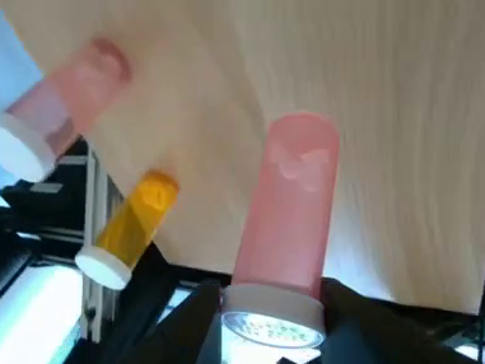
**I need the length of the small translucent orange-pink bottle seen at (x=273, y=307). In mm, please. Spell it out.**
Sixty-five millimetres.

**Determine the physical width of the small translucent orange-pink bottle seen at (x=273, y=307). In mm, please. Spell it out.**
Twenty-two millimetres.

**distance camera the cap seen at (x=18, y=148)
In mm, please. Spell it out.**
One hundred thirty-seven millimetres.

**Give me the direct distance from the cap seen at (x=18, y=148) to the small translucent orange-pink bottle seen at (x=273, y=307). In mm, please. Spell it out.**
One hundred two millimetres.

